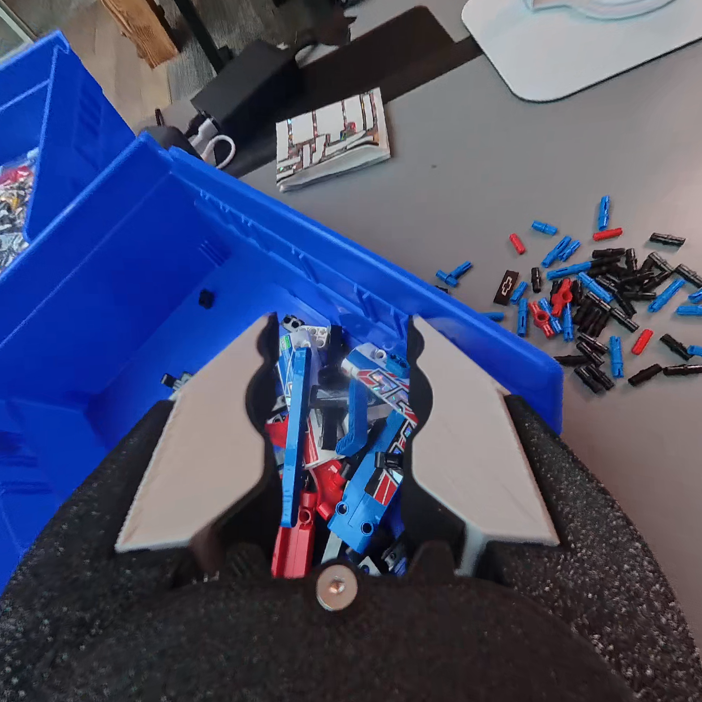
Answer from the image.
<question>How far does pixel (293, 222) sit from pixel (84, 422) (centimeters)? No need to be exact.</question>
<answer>Roughly 25 cm.</answer>
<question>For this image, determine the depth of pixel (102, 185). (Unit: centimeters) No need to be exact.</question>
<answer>I'd say 23 cm.</answer>
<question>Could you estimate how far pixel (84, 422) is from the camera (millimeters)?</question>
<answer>It's roughly 289 mm from the lens.</answer>
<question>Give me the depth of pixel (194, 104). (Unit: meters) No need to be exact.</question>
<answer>0.38 m or so.</answer>
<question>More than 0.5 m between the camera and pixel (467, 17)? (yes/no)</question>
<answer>No.</answer>
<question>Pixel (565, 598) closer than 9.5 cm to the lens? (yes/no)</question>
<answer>Yes.</answer>
